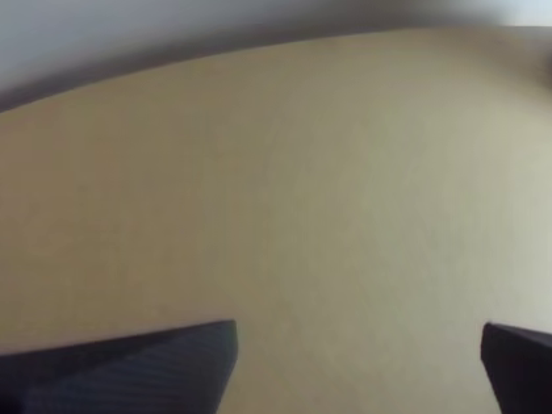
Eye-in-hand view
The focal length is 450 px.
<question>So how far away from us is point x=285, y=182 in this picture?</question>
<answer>Around 17.8 inches.</answer>
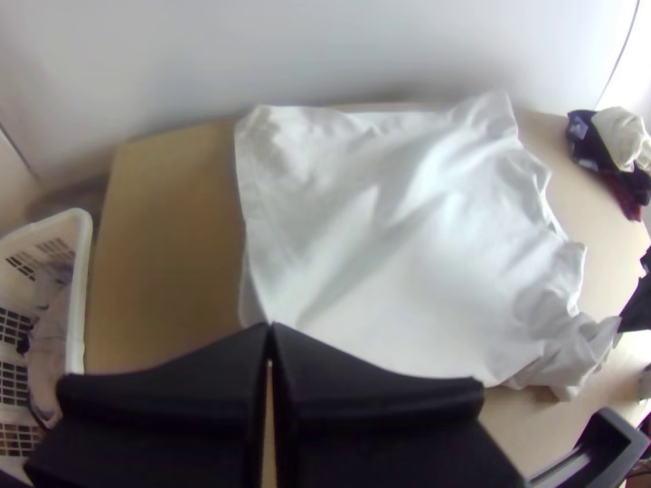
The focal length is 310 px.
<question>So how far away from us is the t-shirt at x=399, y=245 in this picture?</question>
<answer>Around 15.5 inches.</answer>
